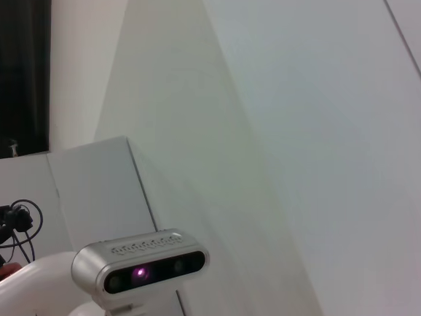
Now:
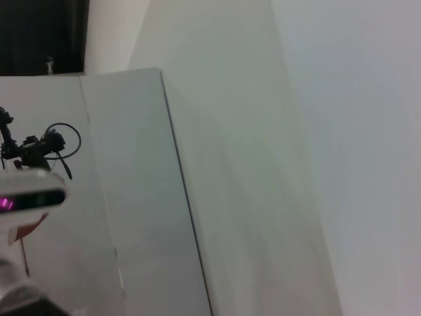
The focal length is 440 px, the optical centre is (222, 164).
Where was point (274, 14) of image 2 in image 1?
[230, 73]
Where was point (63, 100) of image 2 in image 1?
[31, 179]
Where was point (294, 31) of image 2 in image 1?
[250, 85]
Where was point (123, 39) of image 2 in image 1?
[87, 114]
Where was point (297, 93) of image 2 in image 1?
[261, 142]
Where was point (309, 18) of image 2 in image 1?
[261, 72]
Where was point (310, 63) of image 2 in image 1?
[269, 112]
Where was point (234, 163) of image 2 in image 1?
[209, 218]
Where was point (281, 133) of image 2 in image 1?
[251, 182]
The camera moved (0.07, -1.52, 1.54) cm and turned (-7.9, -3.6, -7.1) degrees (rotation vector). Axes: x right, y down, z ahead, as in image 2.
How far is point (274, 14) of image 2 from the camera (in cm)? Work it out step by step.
In image 1: (230, 73)
Lens distortion: small
Without the rotation = (230, 73) rotated by (7.9, 3.6, 7.1) degrees = (274, 11)
Disparity in y = 11 − 14 = -3 px, too small to triangulate
Estimated depth ≈ 84.2 cm
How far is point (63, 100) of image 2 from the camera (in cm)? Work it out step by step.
In image 1: (31, 179)
Lens distortion: small
Without the rotation = (31, 179) rotated by (7.9, 3.6, 7.1) degrees = (65, 97)
Disparity in y = 97 − 100 = -3 px, too small to triangulate
Estimated depth ≈ 166.9 cm
